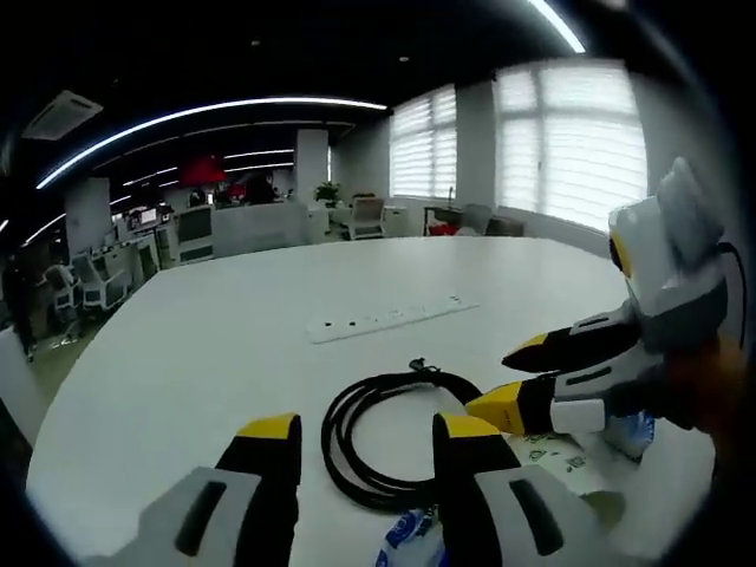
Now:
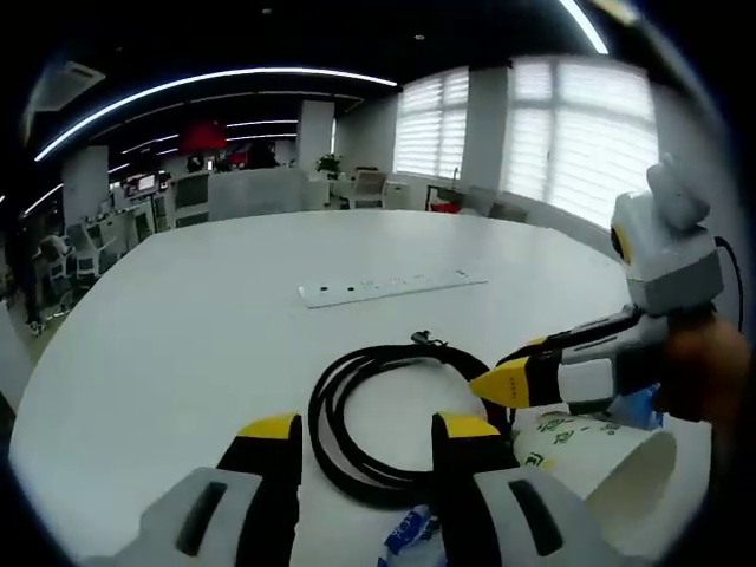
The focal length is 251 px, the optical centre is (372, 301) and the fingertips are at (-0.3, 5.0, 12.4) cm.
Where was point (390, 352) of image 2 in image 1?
[391, 380]
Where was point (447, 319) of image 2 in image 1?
[442, 345]
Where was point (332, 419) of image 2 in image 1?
[341, 441]
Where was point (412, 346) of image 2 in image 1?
[411, 374]
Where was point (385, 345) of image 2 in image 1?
[386, 374]
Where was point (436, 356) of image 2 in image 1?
[431, 381]
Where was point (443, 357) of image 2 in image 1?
[438, 381]
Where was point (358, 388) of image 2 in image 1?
[364, 414]
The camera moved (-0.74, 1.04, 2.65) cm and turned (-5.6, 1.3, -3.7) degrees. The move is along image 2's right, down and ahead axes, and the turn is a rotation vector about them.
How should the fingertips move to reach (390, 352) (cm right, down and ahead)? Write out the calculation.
Match in image 1: (391, 380)
Lens distortion: small
Corrected for the turn = (391, 380) rotated by (5.6, -1.3, 3.7) degrees = (381, 355)
Disparity in x = 381 − 390 = -9 px, too small to triangulate
Depth ≈ 20.4 cm
Right of the camera ≈ 1.5 cm
Down from the camera ≈ 4.3 cm
From the fingertips = (right, down, depth) − fingertips = (1.5, 4.3, 20.4) − (-0.3, 5.0, 12.4) = (1.8, -0.7, 8.0) cm
Between the fingers? no
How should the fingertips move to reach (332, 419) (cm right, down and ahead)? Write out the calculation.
Match in image 1: (341, 441)
Lens distortion: too large to triangulate
Depth ≈ 14.7 cm
Right of the camera ≈ -2.6 cm
Down from the camera ≈ 7.6 cm
From the fingertips = (right, down, depth) − fingertips = (-2.6, 7.6, 14.7) − (-0.3, 5.0, 12.4) = (-2.3, 2.6, 2.3) cm
Between the fingers? no
